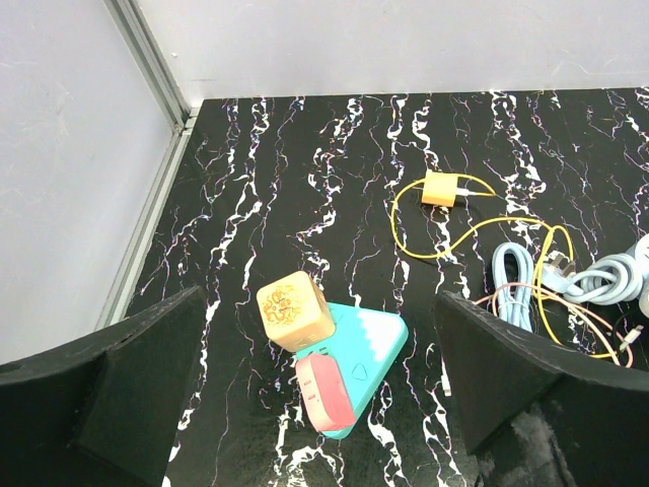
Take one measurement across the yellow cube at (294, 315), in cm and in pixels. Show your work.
Real span ≈ 7.2 cm
Opposite edges: (279, 280), (308, 345)
Apparent span = √((308 − 279)² + (345 − 280)²) = 71 px
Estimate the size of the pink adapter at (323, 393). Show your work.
Real span ≈ 6.6 cm
Opposite edges: (312, 353), (335, 430)
Apparent span = √((335 − 312)² + (430 − 353)²) = 80 px
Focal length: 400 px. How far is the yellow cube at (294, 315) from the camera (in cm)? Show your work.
Distance = focal length × real span ÷ apparent span = 400 × 7.2 ÷ 71 = 40.6 cm
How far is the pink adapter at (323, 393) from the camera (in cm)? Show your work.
Distance = focal length × real span ÷ apparent span = 400 × 6.6 ÷ 80 = 33.0 cm
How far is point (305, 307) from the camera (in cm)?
37.0
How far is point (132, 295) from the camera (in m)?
0.501
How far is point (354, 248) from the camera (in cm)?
51.0
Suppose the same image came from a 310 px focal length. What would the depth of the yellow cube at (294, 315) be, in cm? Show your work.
Distance = focal length × real span ÷ apparent span = 310 × 7.2 ÷ 71 = 31.4 cm
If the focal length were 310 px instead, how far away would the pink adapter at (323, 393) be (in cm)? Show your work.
Distance = focal length × real span ÷ apparent span = 310 × 6.6 ÷ 80 = 25.6 cm
